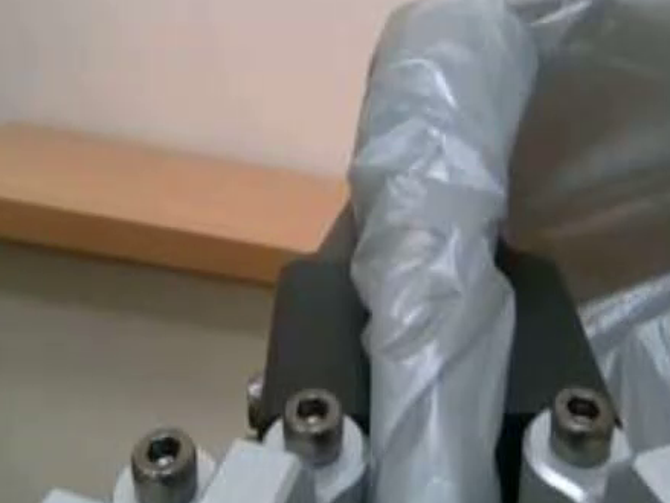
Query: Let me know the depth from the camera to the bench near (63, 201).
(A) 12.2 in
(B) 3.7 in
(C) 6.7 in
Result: A
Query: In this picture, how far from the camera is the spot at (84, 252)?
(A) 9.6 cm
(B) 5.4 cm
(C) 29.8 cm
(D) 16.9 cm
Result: C
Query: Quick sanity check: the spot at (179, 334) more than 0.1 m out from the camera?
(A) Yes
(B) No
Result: A
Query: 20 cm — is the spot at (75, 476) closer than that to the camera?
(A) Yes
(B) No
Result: B
